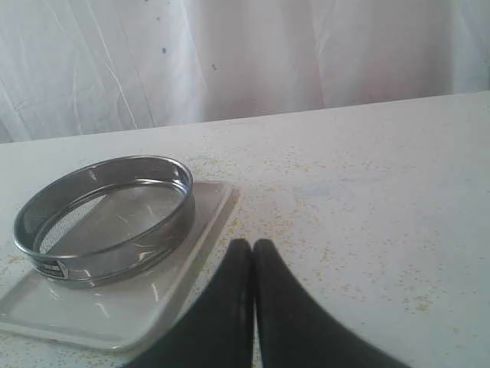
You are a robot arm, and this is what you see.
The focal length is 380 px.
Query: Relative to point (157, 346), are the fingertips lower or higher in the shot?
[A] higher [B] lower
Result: [A]
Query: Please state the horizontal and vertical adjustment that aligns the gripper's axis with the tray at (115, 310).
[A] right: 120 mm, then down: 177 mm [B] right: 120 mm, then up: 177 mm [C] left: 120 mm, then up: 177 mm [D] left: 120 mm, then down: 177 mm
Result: [D]
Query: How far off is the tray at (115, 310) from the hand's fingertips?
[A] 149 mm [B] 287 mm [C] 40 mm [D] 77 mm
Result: [B]
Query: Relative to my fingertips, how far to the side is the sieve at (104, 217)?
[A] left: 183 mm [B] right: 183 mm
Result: [A]
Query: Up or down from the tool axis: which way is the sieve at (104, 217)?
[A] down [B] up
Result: [A]
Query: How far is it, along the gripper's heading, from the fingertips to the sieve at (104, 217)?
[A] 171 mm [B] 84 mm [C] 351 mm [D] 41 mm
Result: [C]
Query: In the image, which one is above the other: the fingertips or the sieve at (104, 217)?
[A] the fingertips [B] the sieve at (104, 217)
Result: [B]
